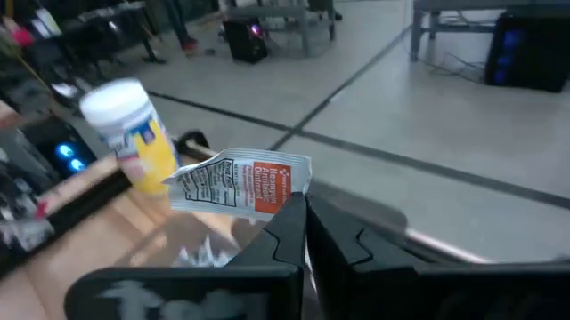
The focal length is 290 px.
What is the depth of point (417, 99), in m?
2.351
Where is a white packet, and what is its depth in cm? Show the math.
Position in the image: (240, 185)
Edges: (233, 214), (241, 149)
Apparent span = sqrt((241 - 233)**2 + (214 - 149)**2) = 65 px
True span ~ 2.7 cm
Distance from the camera = focal length * true span / apparent span = 290 * 2.7 / 65 = 12.0 cm
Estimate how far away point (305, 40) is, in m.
3.407
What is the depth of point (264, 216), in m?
0.113
